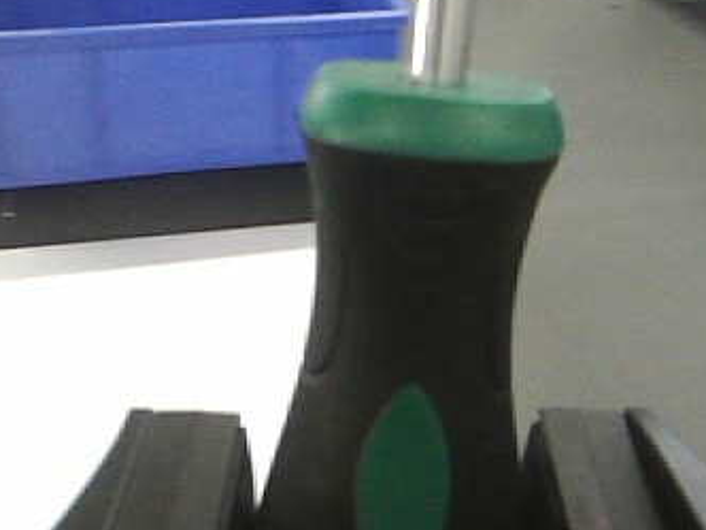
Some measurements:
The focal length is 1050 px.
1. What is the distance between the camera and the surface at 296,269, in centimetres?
103.5 centimetres
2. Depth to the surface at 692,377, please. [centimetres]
201.2 centimetres
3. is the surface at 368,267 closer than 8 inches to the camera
yes
